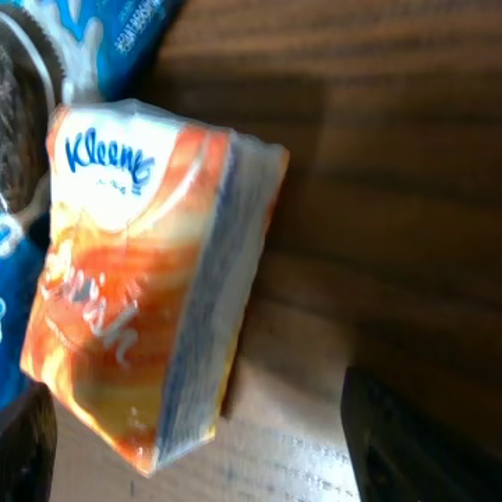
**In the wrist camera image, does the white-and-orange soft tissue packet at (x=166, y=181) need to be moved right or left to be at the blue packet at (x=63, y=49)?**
Left.

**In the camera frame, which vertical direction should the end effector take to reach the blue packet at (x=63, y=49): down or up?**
Up.

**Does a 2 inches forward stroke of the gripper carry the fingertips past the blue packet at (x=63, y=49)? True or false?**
True.

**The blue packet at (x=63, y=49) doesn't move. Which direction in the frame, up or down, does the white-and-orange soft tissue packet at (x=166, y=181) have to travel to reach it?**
Up.

